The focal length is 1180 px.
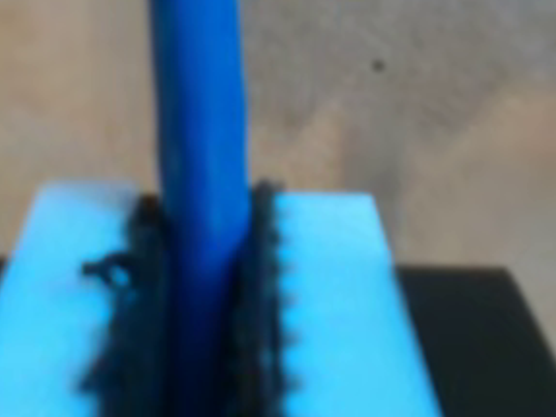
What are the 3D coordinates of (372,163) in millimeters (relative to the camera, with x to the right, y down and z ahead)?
(10, -5, 120)

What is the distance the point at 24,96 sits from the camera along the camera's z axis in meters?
0.12

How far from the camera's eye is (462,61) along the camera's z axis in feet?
0.37

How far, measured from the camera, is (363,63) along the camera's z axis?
0.11 meters

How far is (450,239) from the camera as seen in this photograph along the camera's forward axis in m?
0.12

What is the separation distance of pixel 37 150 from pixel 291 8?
0.103 ft

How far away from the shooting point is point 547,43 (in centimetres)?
11.1

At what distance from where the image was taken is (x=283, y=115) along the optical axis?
4.63 inches

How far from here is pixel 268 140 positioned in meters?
0.12

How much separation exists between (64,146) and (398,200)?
3.5 cm

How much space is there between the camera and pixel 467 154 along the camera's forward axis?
119mm

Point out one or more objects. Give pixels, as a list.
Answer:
- blue cable (192, 6)

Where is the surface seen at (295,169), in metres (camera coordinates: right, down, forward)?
(0.002, -0.004, 0.121)
